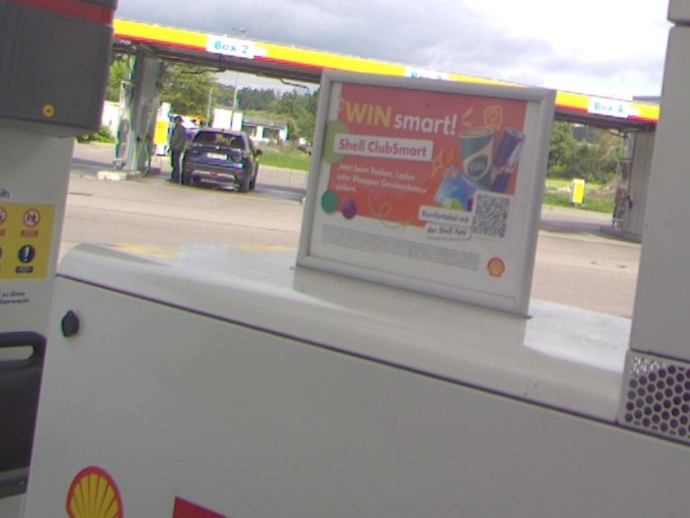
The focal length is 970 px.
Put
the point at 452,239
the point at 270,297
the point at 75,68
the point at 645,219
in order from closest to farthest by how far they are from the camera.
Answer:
the point at 75,68 < the point at 270,297 < the point at 452,239 < the point at 645,219

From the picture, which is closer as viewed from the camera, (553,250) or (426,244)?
(426,244)

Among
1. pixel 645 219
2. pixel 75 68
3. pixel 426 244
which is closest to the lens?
pixel 75 68

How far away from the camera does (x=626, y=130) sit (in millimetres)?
29898

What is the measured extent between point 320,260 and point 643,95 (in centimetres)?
1900

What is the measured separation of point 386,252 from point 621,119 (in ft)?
48.5

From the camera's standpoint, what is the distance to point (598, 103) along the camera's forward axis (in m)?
24.6

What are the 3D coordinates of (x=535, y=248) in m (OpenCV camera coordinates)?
(4.41, -0.22, 21.99)

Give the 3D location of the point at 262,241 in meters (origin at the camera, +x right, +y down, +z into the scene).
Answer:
(-1.26, -0.30, 16.43)

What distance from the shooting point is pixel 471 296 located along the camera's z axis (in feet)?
43.3

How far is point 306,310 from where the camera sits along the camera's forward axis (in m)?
9.27

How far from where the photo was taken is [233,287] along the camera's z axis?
11410 mm

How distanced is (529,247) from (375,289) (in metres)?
10.1

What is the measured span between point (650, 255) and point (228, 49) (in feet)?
37.6

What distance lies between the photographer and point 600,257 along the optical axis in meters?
21.5

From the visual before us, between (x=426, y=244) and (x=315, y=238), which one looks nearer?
(x=315, y=238)

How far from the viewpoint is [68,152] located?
2.38 metres

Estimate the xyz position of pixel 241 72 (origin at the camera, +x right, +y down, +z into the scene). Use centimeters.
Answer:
(-303, -549, 3038)

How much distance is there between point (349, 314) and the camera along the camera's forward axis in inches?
365

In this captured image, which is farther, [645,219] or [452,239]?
[645,219]

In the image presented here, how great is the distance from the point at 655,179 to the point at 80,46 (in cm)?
2645

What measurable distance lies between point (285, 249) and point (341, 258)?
3.03 ft

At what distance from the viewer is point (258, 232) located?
1755 cm
